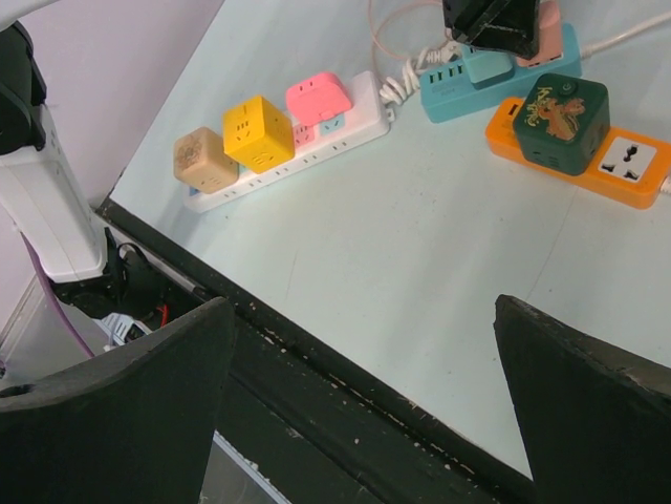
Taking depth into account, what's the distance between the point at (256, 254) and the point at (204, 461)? 45.7 cm
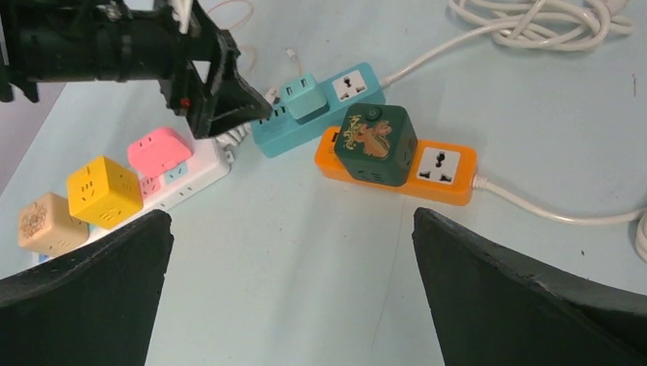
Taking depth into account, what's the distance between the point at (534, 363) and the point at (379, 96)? 41.1 cm
